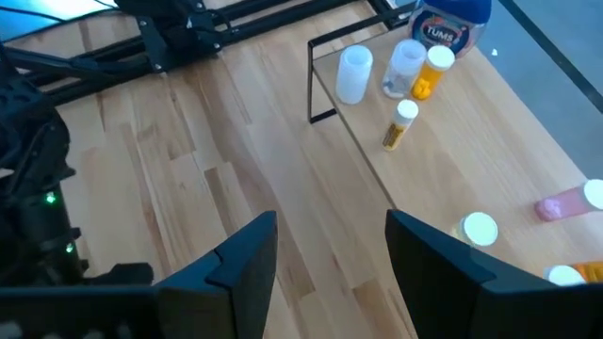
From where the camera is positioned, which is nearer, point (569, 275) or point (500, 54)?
point (569, 275)

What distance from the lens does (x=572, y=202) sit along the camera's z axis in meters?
0.26

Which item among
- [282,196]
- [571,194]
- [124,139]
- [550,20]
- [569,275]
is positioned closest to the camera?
[569,275]

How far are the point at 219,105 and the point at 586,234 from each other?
1.680 ft

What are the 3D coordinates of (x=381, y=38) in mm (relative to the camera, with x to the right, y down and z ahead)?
(93, -167, 384)

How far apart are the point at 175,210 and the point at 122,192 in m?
0.09

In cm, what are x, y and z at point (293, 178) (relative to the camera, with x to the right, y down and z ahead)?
(-2.1, 1.3, 47.6)

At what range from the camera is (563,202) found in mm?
274

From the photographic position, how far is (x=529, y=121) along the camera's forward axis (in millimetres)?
343

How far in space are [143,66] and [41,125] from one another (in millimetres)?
325

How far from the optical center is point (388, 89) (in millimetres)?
346

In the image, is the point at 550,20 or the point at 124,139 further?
the point at 550,20

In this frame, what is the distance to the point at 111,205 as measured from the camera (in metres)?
0.46

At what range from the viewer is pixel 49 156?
9.90 inches

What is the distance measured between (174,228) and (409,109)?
0.36 meters

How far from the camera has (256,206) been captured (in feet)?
1.51

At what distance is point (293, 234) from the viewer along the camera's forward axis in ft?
1.46

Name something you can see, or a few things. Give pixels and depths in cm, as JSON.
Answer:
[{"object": "shelf", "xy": [452, 165], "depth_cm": 32.4}]
